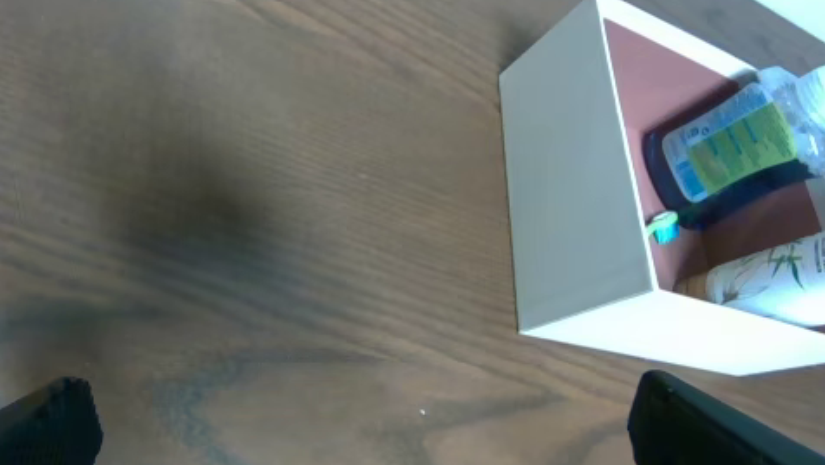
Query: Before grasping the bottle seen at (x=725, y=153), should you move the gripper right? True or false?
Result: True
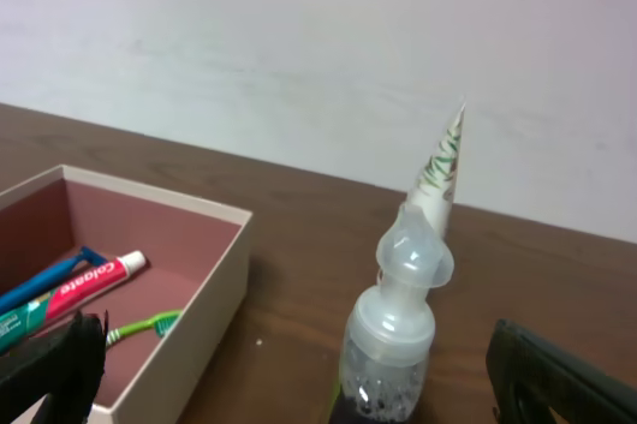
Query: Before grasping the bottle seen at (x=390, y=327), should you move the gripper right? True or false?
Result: True
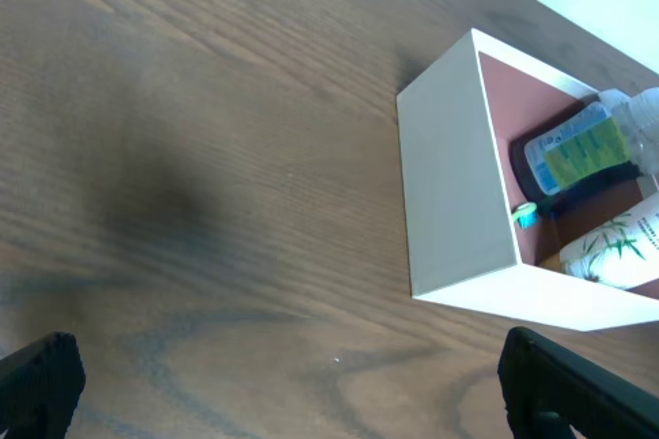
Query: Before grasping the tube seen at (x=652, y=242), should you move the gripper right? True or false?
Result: True
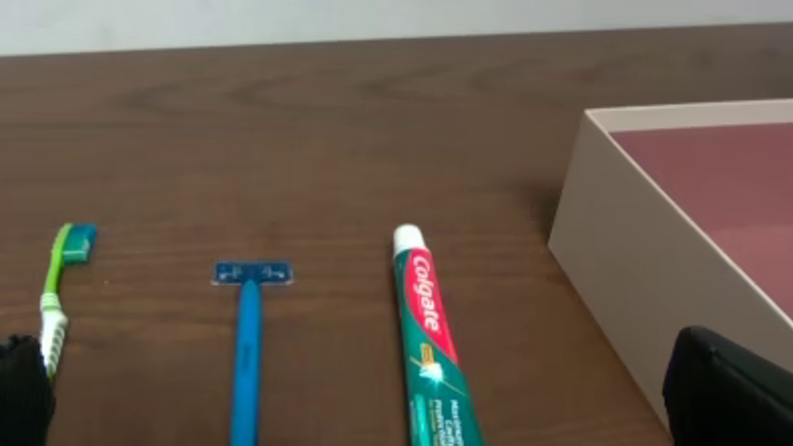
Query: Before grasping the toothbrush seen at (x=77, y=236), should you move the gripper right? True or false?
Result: False
